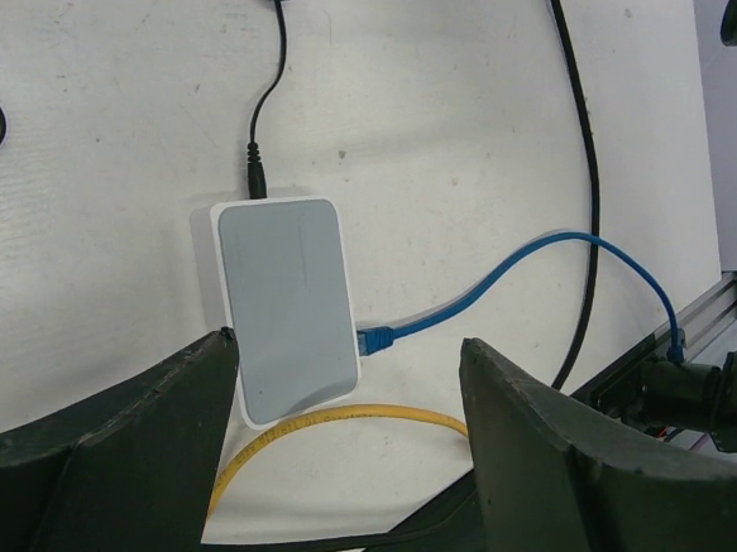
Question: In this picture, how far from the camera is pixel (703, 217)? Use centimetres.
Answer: 65.1 centimeters

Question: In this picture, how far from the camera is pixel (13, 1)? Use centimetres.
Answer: 20.5 centimeters

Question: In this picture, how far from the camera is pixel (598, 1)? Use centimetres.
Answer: 49.6 centimeters

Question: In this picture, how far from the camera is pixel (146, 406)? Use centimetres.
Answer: 9.3 centimeters

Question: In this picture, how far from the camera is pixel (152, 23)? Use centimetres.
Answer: 23.9 centimeters

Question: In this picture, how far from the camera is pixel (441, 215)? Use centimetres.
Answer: 35.7 centimeters

